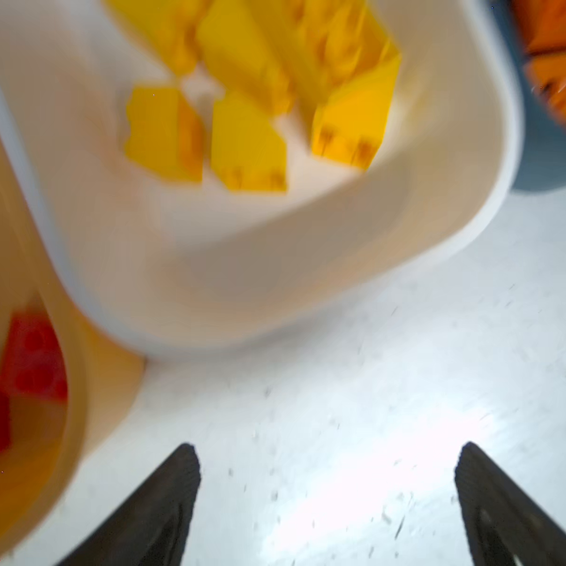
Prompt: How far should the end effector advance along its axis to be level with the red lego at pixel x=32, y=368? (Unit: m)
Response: 0.043 m

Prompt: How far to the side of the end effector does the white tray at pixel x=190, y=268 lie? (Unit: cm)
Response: left by 6.8 cm

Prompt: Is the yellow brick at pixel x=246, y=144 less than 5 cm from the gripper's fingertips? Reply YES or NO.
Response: NO

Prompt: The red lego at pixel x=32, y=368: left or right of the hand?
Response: left

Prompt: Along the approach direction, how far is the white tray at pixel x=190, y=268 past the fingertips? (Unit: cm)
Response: 8.4 cm

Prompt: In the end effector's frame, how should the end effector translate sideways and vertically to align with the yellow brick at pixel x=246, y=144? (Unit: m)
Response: left by 0.033 m and up by 0.074 m

